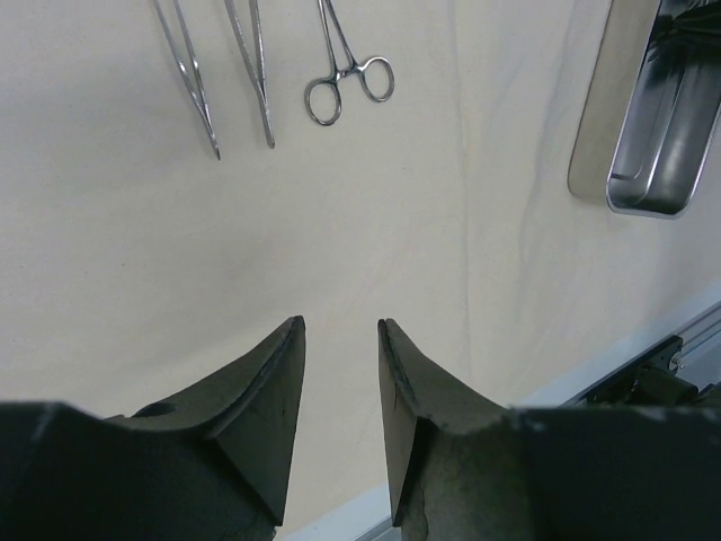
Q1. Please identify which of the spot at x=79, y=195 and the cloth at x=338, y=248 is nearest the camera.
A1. the spot at x=79, y=195

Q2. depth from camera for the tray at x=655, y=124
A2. ~46 centimeters

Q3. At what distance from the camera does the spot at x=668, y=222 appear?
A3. ~53 centimeters

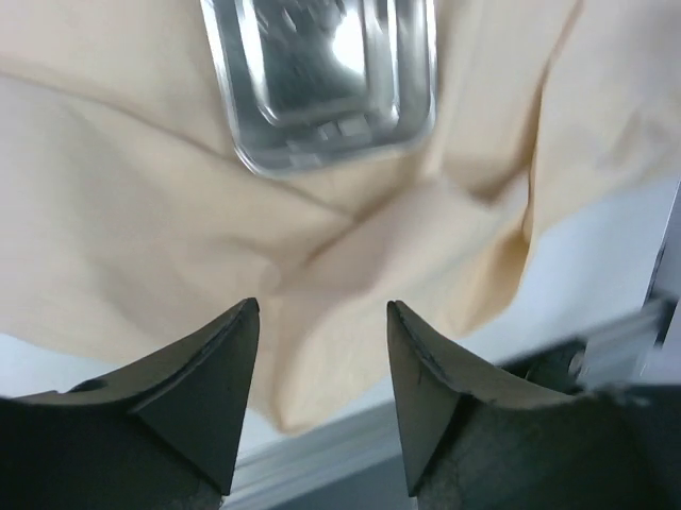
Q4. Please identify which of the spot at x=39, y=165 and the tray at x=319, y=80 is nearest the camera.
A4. the spot at x=39, y=165

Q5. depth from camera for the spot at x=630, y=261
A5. ~58 centimeters

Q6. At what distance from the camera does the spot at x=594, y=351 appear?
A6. ~63 centimeters

